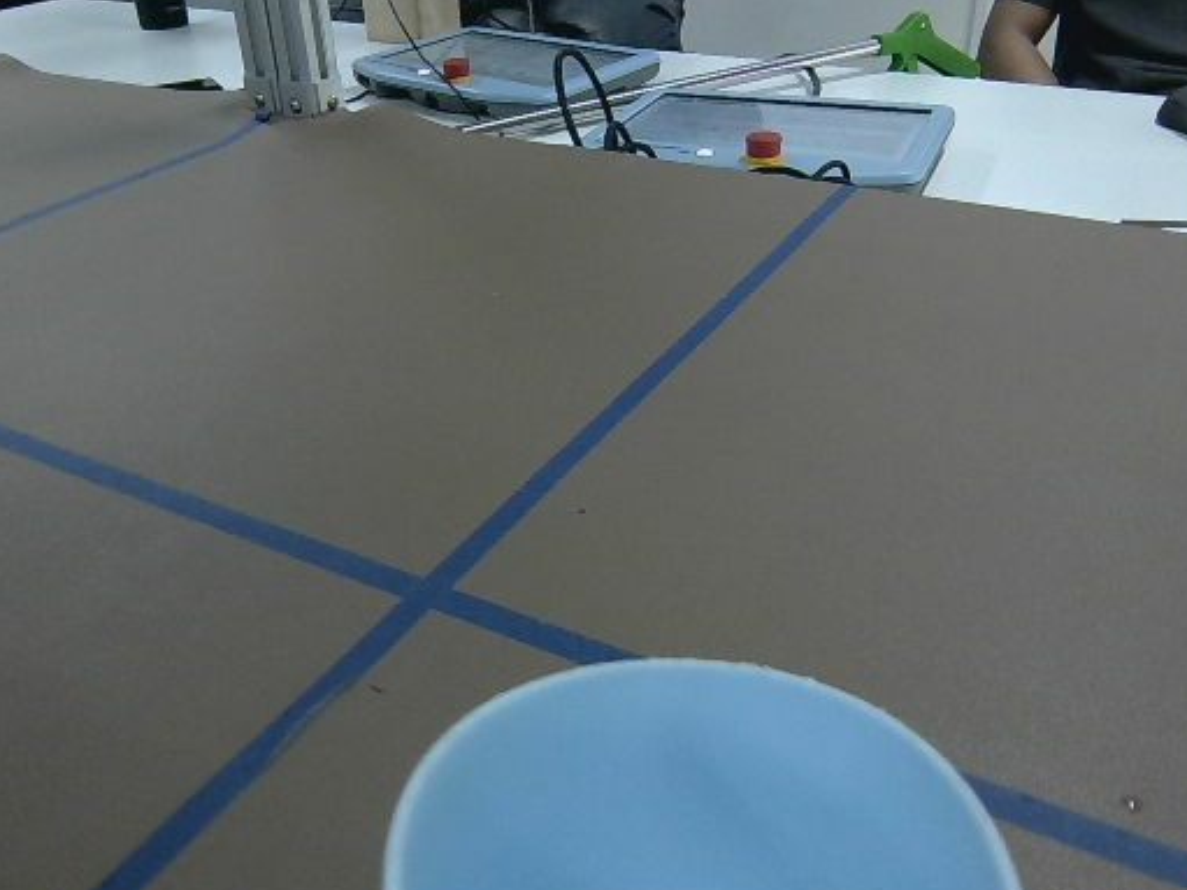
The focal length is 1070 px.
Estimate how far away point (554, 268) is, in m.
0.523
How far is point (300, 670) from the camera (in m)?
0.295
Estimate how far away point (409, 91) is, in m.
1.176
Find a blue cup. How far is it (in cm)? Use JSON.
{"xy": [702, 837], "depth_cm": 15.9}
